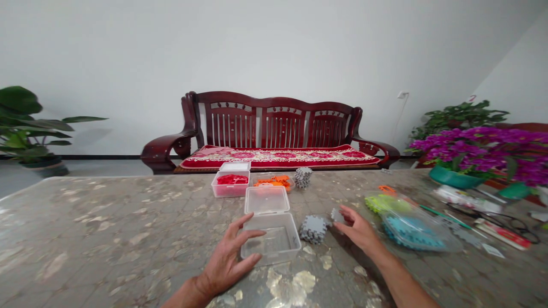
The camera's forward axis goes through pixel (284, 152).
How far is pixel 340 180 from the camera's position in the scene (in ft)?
2.168

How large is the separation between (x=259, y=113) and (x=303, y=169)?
3.261ft

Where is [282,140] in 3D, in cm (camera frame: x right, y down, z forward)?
(-2.6, -16.2, 142.2)

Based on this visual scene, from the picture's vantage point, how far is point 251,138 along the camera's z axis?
1352 millimetres

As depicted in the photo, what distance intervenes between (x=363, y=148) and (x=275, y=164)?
998 millimetres

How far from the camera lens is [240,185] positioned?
1.512ft

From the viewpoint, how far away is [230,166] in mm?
576

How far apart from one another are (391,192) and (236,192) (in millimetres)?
647

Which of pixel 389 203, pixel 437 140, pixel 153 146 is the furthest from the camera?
pixel 153 146

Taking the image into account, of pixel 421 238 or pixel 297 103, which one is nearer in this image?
pixel 421 238

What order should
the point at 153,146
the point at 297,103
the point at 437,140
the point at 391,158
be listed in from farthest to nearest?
the point at 297,103, the point at 391,158, the point at 153,146, the point at 437,140

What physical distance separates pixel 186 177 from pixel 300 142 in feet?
3.668

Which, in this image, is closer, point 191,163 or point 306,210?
point 306,210

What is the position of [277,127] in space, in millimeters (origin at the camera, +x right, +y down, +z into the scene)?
(-74, -327, 1369)

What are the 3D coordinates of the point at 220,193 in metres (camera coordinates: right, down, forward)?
(-0.225, 0.191, 0.470)

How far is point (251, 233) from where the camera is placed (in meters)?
0.281

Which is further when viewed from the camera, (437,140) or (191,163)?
(191,163)

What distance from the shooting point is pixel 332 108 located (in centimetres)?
143.6

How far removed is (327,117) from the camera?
1.464 m

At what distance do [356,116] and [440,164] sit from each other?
93.5cm

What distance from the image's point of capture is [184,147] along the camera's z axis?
1043mm

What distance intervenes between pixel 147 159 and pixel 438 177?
64.73 inches

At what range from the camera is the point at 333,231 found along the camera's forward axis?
0.386 metres
